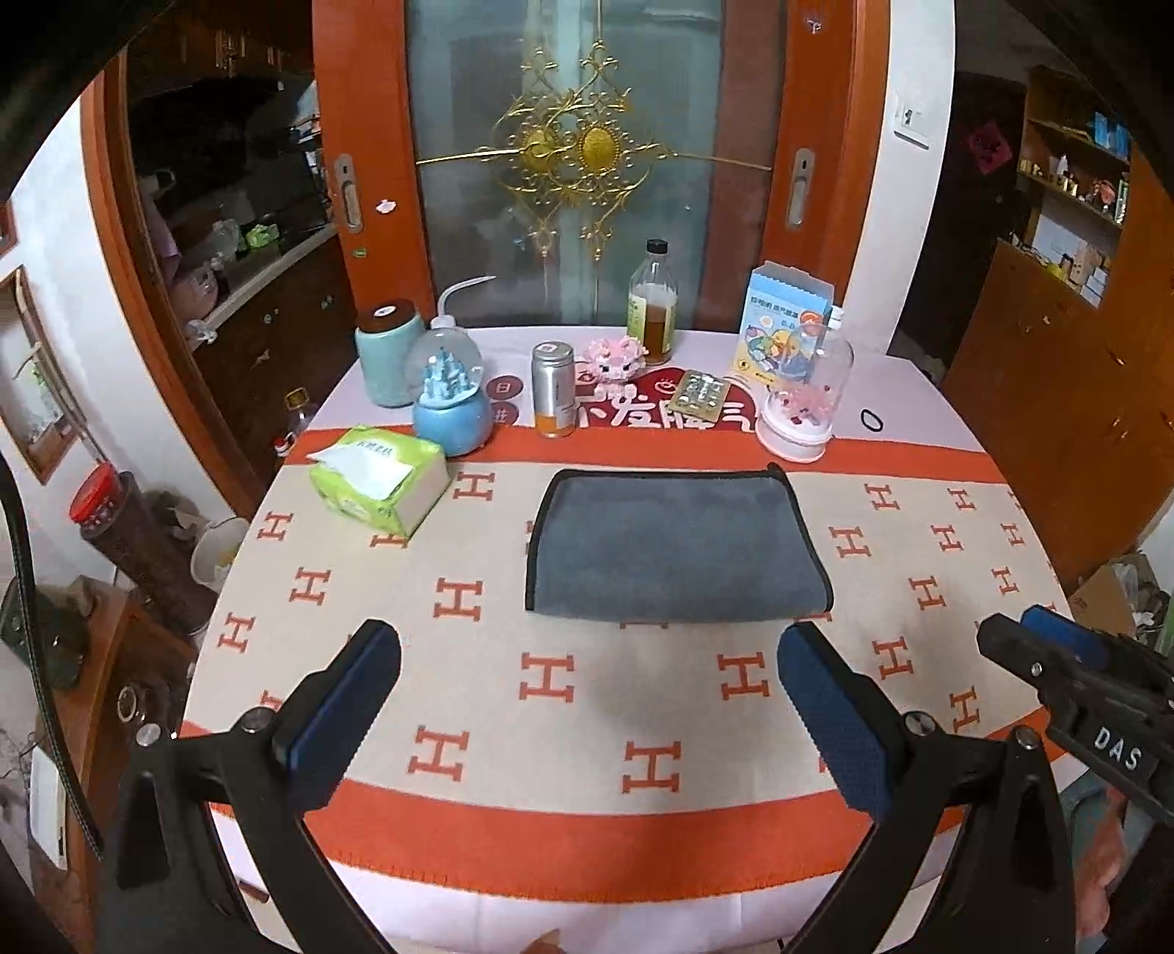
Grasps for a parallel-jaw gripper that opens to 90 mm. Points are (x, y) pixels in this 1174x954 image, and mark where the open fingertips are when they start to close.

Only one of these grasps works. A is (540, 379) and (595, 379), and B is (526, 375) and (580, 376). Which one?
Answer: B

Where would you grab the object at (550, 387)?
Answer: [[523, 375], [582, 373]]

